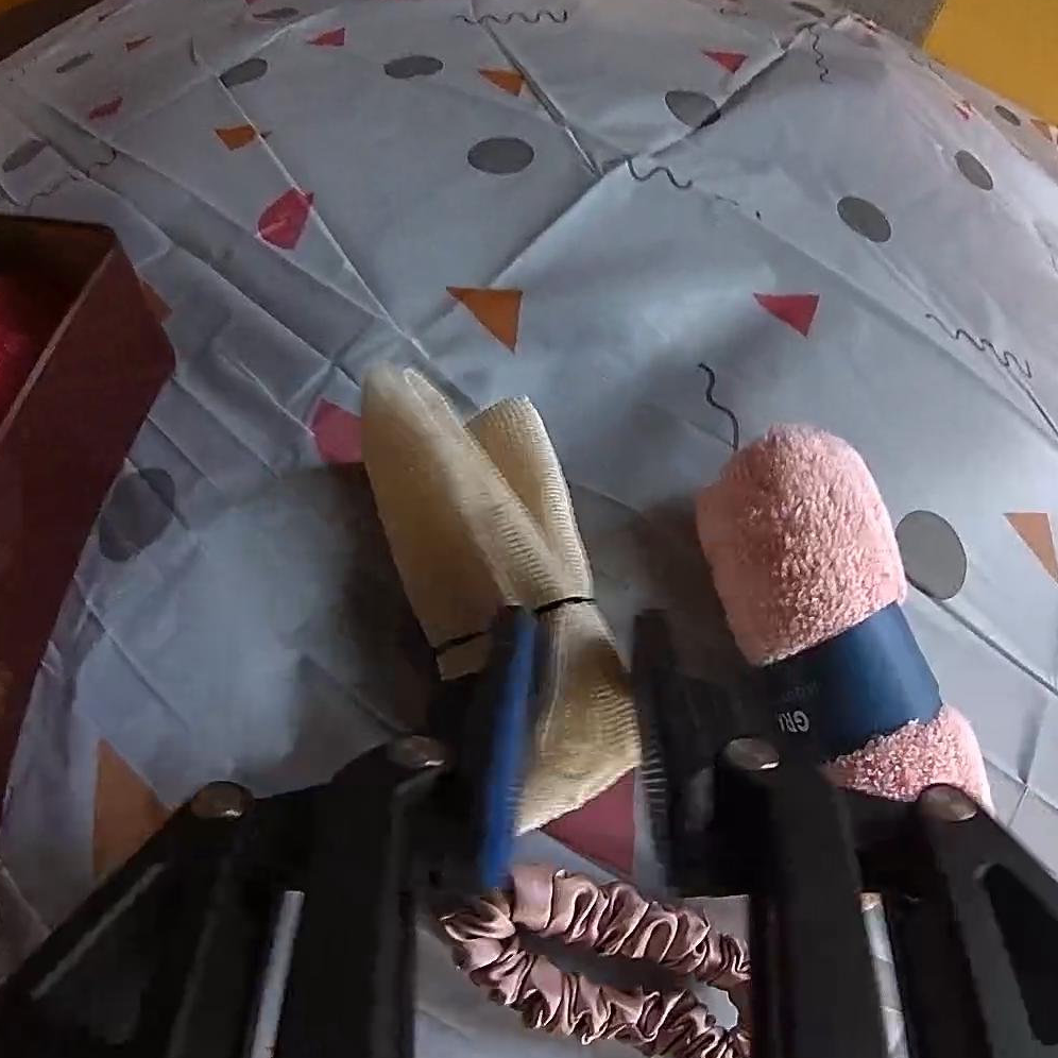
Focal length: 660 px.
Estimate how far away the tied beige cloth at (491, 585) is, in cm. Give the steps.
Physical size ≈ 4.1 cm
Edges: (414, 611), (586, 555)
Size in pixels = √((586 - 414)² + (611 - 555)²) = 181 px
Depth = focal length · physical size / size in pixels = 660 · 4.1 / 181 = 15.0 cm
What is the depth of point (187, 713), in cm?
13.2
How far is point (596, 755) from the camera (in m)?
0.122
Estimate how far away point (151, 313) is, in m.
0.164
